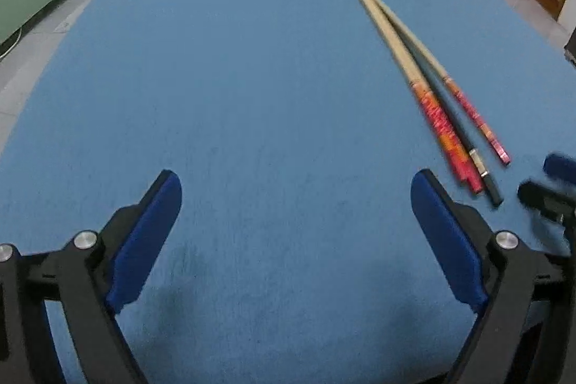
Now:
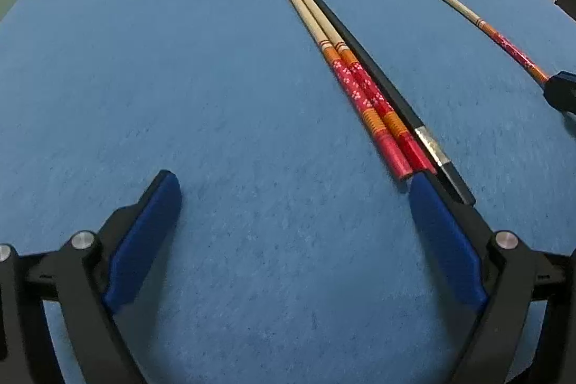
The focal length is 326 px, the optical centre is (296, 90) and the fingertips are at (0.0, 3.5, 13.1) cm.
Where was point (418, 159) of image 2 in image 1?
[469, 171]
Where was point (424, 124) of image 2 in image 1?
[481, 147]
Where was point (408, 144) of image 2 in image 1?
[465, 160]
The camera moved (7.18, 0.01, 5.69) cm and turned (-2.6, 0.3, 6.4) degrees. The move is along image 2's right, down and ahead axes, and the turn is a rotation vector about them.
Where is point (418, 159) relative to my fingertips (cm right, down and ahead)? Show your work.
In image 1: (469, 171)
Lens distortion: too large to triangulate
Estimated depth ≈ 11.8 cm
Right of the camera ≈ 4.7 cm
Down from the camera ≈ 2.7 cm
From the fingertips = (right, down, depth) - fingertips = (4.7, 2.7, 11.8) - (0.0, 3.5, 13.1) = (4.7, -0.8, -1.3) cm
Would the fingertips close on that exact spot? maybe
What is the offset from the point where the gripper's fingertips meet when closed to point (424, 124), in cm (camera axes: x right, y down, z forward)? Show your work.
In image 1: (481, 147)
Lens distortion: too large to triangulate
Estimated depth ≈ 13.1 cm
Right of the camera ≈ 5.4 cm
Down from the camera ≈ 1.5 cm
From the fingertips = (right, down, depth) - fingertips = (5.4, 1.5, 13.1) - (0.0, 3.5, 13.1) = (5.4, -2.0, 0.0) cm
Would the fingertips close on that exact spot? no
